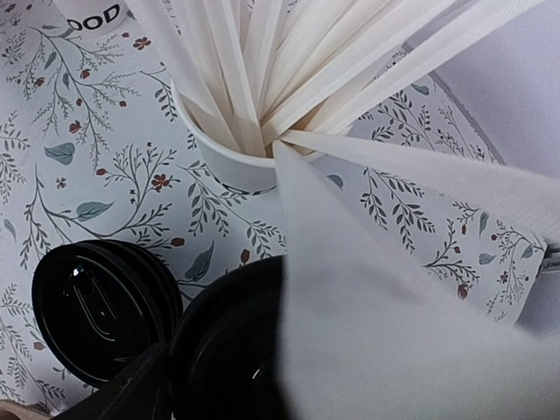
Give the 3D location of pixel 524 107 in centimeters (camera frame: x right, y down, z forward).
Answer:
(27.6, -11.4, 24.6)

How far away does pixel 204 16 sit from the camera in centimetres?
10.3

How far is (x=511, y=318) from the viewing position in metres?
0.257

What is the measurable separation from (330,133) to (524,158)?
1.057ft

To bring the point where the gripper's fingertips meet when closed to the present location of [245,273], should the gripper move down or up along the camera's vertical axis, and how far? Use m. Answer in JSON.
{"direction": "up", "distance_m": 0.030}

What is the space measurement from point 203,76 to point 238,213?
0.117 meters

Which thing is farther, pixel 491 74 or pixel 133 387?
pixel 491 74

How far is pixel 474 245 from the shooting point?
0.857ft

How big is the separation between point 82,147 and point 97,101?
0.043 metres

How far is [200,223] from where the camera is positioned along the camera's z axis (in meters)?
0.213

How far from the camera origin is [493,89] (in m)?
0.267

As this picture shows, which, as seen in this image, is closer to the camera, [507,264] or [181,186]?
[181,186]

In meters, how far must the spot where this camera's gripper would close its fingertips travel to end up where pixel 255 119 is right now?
0.109

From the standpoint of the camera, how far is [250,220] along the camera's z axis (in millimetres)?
221

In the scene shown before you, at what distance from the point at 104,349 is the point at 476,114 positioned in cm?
43.2

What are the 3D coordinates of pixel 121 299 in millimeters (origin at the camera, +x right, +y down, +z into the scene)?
(-82, 47, 133)

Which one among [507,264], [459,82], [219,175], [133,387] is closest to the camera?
[133,387]

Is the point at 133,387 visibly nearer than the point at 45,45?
Yes

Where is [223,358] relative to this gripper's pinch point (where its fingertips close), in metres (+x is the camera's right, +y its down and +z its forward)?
(-0.020, -0.004, -0.006)

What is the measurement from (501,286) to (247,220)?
0.932ft

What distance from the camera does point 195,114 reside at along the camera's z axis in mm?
119

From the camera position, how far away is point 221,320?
9.1 cm

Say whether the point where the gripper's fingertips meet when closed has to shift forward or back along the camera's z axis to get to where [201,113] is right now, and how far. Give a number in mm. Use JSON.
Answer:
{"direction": "forward", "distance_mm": 28}

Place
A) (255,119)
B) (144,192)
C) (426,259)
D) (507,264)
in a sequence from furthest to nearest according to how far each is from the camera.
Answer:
(507,264)
(426,259)
(144,192)
(255,119)

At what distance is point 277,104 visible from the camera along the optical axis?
145 millimetres

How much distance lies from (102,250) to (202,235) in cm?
8.6

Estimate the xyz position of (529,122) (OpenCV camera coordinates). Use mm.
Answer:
(288, -98, 252)
